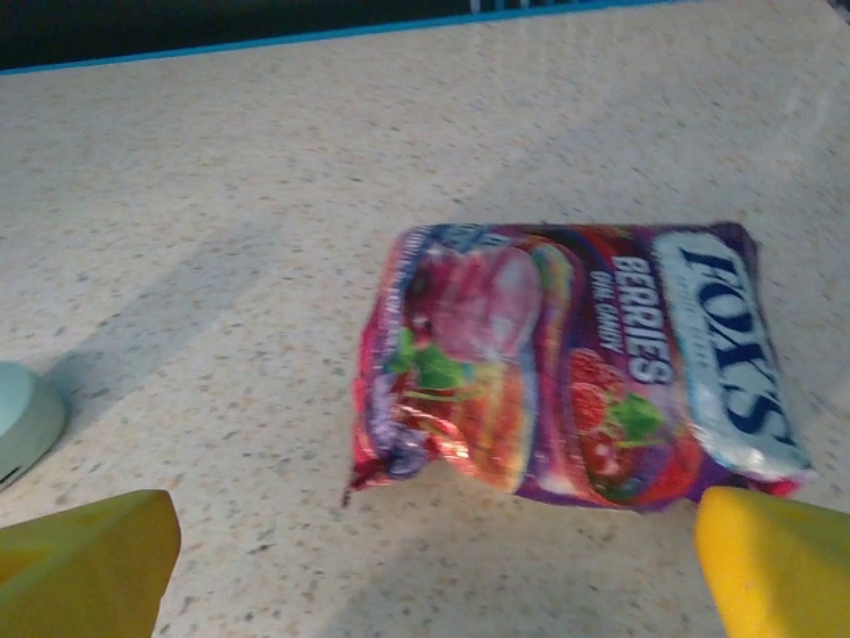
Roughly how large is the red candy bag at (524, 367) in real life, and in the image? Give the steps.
True size ≈ 13.0 cm
Endpoints: (360, 368), (775, 366)
Size in pixels = √((775 - 360)² + (368 - 366)²) = 415 px
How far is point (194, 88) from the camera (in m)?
0.355
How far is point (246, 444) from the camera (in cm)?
19.5
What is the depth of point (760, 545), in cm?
7.6
